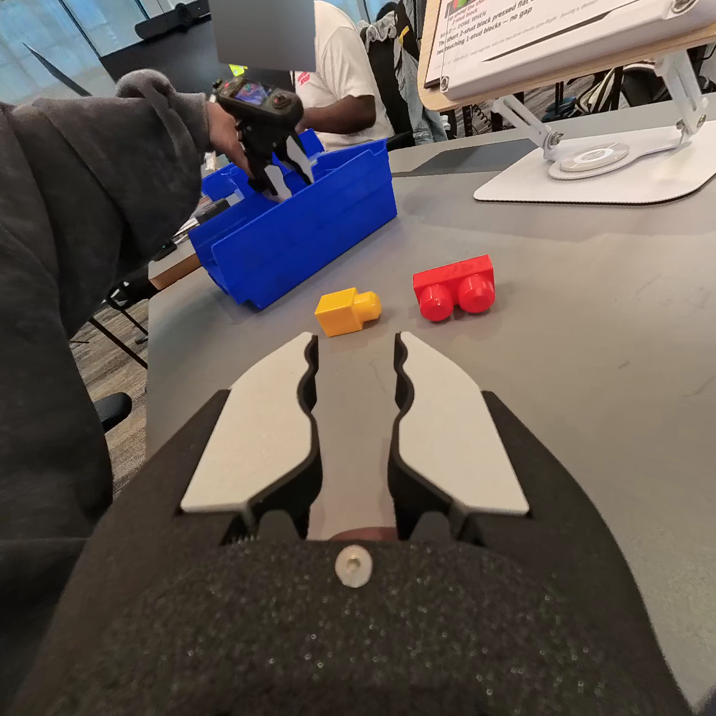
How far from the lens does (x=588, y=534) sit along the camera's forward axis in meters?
0.057

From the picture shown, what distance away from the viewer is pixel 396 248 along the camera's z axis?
396mm

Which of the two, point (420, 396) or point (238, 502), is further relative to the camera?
point (420, 396)

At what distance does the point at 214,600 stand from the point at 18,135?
0.481 metres

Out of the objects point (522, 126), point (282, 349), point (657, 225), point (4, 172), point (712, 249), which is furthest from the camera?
point (522, 126)

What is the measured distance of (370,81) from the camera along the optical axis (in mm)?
1100

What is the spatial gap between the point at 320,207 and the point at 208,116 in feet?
0.734

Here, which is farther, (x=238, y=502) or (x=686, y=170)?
(x=686, y=170)

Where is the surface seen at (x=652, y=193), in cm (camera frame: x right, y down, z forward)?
(26.2, -14.7, 26.8)

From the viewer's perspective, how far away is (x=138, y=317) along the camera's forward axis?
3208mm

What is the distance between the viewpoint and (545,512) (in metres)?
0.061

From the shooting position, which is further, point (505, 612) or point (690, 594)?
point (690, 594)

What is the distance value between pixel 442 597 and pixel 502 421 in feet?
0.161

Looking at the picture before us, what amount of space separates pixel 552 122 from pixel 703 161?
0.321 metres

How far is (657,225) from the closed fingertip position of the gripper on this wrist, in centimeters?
27.9

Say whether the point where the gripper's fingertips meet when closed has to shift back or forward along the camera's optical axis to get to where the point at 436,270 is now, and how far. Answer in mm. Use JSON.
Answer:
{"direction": "forward", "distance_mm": 116}

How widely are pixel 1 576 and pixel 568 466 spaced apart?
1.151 ft

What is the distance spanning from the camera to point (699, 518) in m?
0.119

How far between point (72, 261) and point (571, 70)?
51.3 cm

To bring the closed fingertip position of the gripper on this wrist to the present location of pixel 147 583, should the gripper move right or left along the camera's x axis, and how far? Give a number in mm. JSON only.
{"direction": "left", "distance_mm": 35}

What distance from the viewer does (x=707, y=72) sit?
1.578 m

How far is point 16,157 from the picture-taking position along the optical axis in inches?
11.04

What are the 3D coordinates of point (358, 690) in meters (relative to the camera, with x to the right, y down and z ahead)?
(0.000, 0.042, 0.038)

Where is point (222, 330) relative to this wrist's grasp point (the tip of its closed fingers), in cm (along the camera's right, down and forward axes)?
(-18.9, -2.8, 27.8)

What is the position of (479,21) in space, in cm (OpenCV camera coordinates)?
(11.7, -32.4, 28.9)

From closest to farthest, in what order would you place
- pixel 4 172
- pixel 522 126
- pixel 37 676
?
pixel 37 676 < pixel 4 172 < pixel 522 126

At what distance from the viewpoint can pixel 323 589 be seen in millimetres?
47
